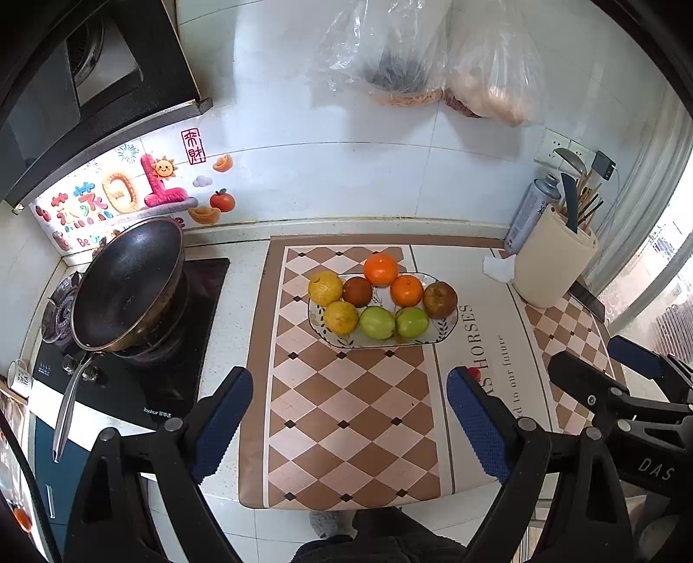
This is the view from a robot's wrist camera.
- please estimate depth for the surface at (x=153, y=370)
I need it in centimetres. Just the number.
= 40.8
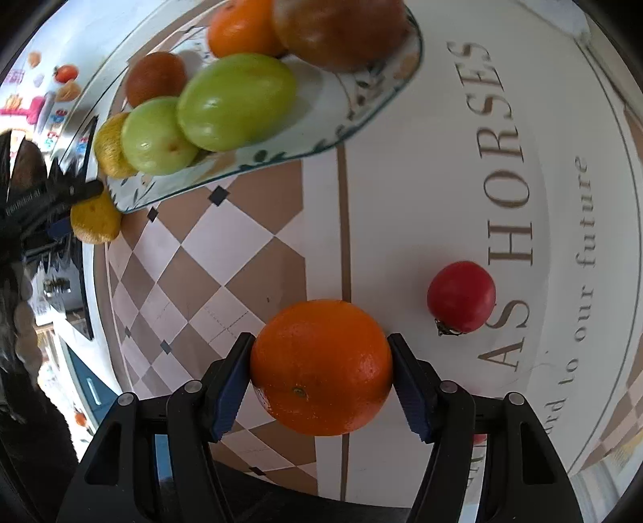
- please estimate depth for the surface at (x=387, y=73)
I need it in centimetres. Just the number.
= 9.0
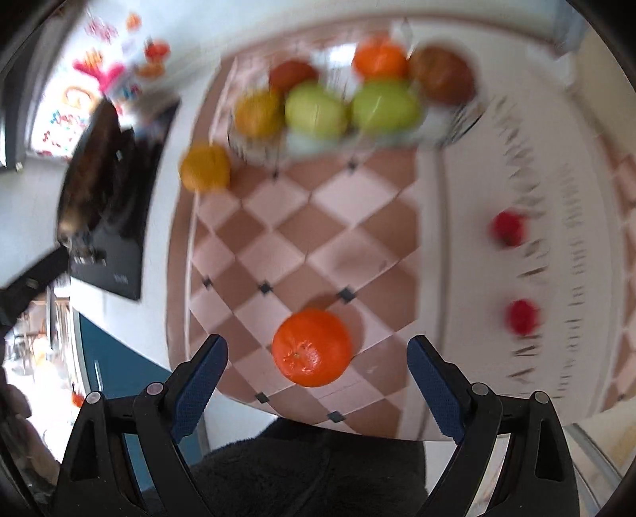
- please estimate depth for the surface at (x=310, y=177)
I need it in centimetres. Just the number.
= 23.5
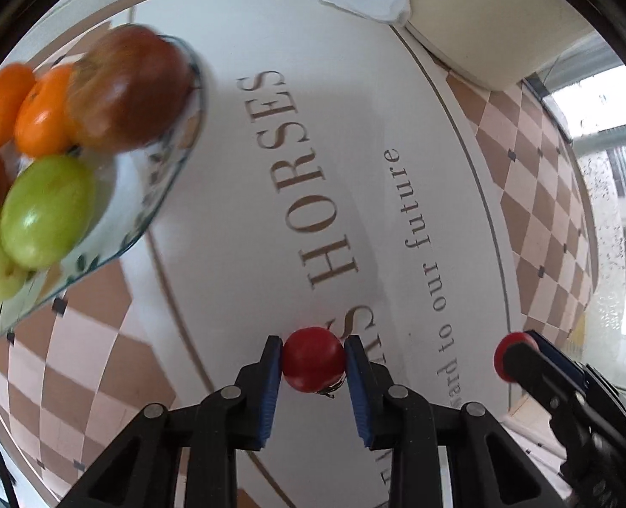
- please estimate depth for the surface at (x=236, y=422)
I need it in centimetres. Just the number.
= 6.6
